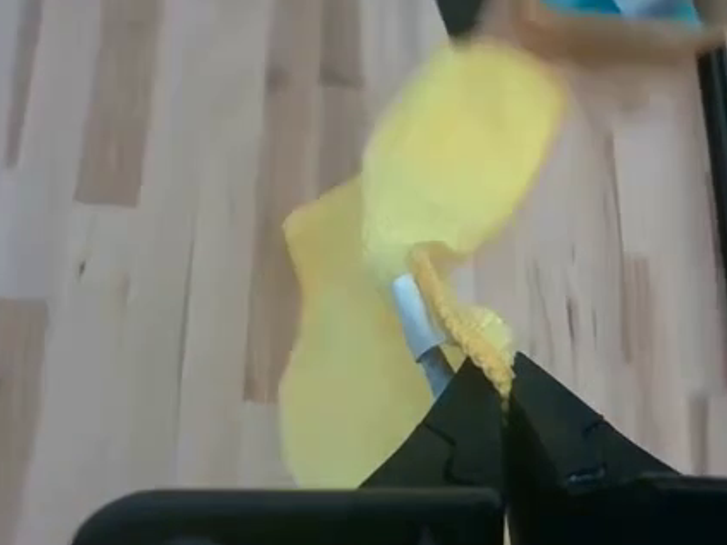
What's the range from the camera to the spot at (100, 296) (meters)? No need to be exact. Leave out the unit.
0.43
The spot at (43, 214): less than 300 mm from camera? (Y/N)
N
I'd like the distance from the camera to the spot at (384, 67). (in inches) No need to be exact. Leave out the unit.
19
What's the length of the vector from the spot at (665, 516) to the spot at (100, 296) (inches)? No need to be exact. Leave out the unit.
18
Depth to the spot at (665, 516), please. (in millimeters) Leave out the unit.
39
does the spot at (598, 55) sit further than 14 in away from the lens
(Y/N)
Y
